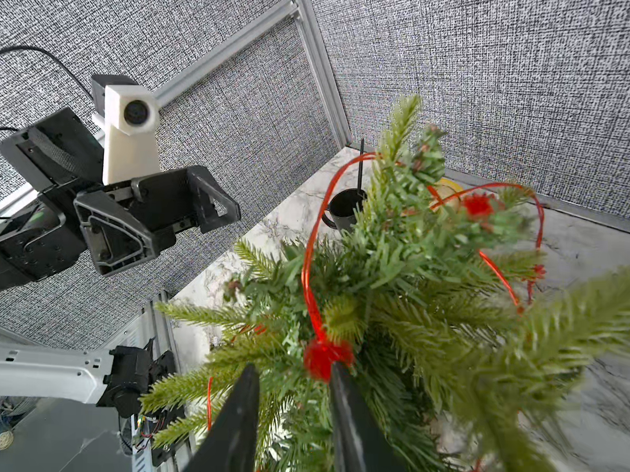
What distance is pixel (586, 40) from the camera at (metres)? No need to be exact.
The depth is 0.35m.
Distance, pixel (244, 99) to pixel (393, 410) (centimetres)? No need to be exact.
About 73cm apart.
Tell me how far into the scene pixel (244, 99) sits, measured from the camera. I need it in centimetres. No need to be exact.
Pixel (244, 99) sits about 69cm away.
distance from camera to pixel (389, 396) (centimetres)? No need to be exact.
Close to 16cm.
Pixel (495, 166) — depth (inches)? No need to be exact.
The camera is 22in from pixel (495, 166).
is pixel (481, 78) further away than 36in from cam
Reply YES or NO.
NO
